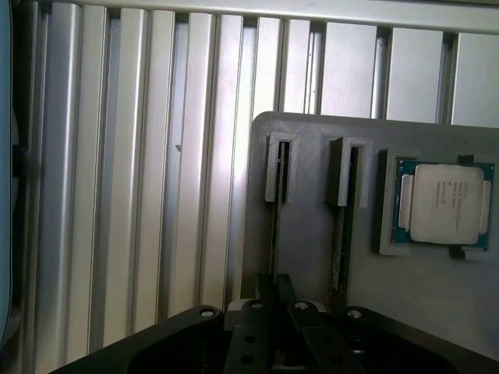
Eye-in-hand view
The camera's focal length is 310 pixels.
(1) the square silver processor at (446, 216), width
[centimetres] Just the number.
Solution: 4.5
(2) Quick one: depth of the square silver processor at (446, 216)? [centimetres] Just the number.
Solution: 16.2
